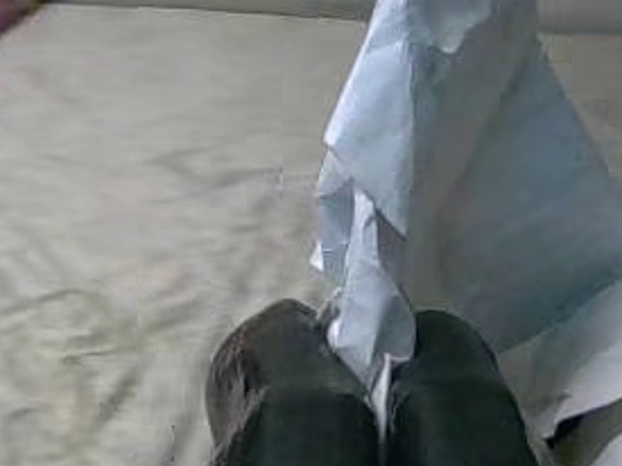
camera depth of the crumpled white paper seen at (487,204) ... 12.1 cm.
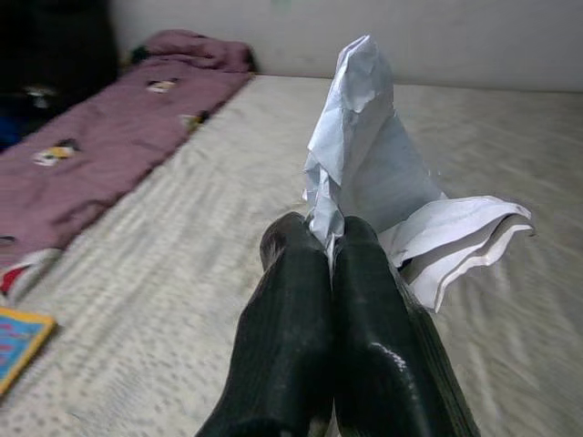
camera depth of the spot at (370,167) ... 12.5 cm.
